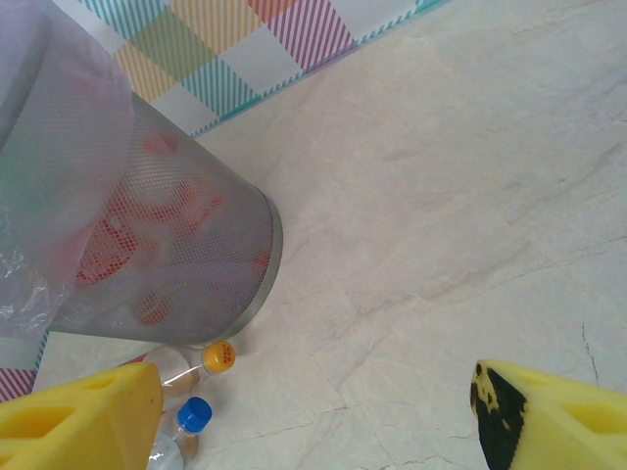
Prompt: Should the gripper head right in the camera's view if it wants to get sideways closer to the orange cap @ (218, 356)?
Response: No

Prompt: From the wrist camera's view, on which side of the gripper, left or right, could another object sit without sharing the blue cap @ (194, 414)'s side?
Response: Right

